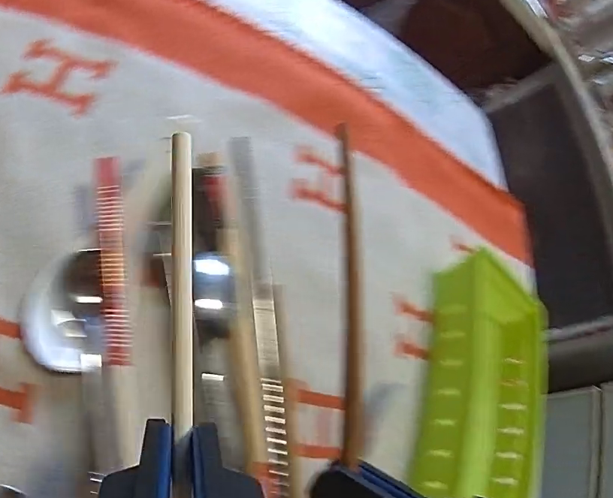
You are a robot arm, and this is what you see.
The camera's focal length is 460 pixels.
- How far is pixel (73, 240) from where the picture was taken? (Unit: centimeters) Roughly is fine.
- That's 17 cm.
- Work out how far pixel (323, 94) is from the camera's viewpoint. (Unit: centimeters) Roughly is fine.
- It's 32 cm away.
- How much distance separates the camera from pixel (433, 227)? (Unit: centimeters) Roughly is fine.
- Maybe 36 cm.
- farther from camera: pixel (139, 170) or pixel (381, 117)?
- Pixel (381, 117) is further away.
- What's the depth of pixel (574, 392) in this frame? (Unit: centimeters) Roughly is fine.
- The depth is 68 cm.
- For this image, determine the depth of pixel (197, 38). (Unit: centimeters) Roughly is fine.
- It's 26 cm away.
